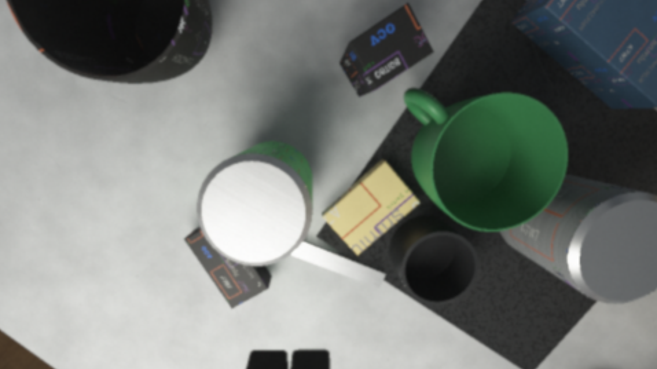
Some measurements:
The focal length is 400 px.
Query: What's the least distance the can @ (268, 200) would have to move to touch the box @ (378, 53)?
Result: 6.5 centimetres
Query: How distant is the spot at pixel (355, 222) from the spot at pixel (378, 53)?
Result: 14.4 centimetres
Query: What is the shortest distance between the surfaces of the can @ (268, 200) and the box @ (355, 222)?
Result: 1.6 centimetres
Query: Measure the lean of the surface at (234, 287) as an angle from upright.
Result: 90 deg
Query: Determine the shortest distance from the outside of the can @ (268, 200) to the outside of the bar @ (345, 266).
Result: 1.3 centimetres
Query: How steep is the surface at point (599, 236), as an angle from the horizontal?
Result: 0 deg
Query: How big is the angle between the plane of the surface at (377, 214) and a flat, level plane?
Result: 0 deg
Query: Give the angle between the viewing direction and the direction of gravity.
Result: 9 deg
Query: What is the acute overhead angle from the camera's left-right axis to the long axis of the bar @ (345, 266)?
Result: 23 deg
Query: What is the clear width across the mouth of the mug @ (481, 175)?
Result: 9.0 centimetres
